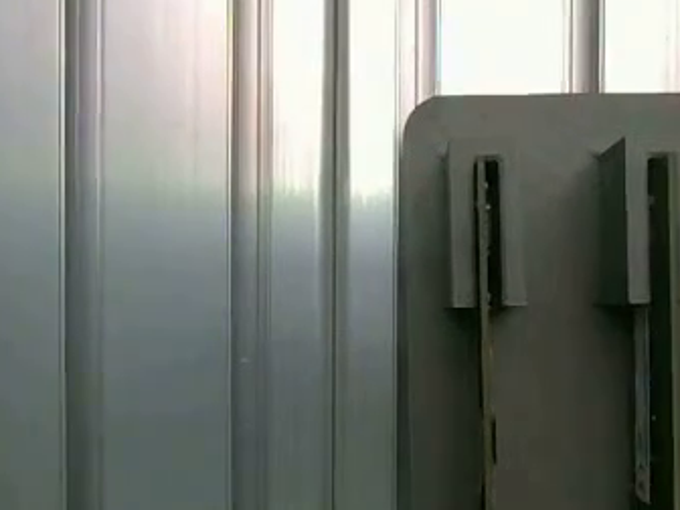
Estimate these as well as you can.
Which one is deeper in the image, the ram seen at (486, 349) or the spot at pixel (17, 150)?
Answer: The farther one is the spot at pixel (17, 150).
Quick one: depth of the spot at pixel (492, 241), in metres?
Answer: 0.164 m or so.
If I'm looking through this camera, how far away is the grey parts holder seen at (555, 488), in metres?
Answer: Approximately 0.180 m.
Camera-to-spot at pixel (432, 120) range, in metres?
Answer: Estimated at 0.190 m.
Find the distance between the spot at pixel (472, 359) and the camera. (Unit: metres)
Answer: 0.183 m.
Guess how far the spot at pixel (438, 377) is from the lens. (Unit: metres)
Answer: 0.185 m from the camera.
